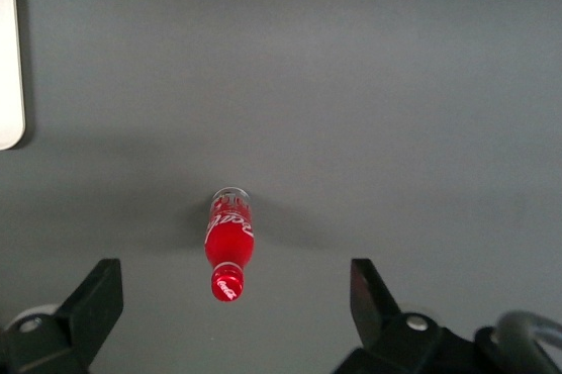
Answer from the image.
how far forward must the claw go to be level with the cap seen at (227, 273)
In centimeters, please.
17.4
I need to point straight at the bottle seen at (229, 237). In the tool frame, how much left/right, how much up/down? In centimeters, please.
1.8 to the left; 8.0 down
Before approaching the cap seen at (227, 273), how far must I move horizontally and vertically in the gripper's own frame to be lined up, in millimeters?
16 to the left; 93 down
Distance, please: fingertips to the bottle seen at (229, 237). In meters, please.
0.237
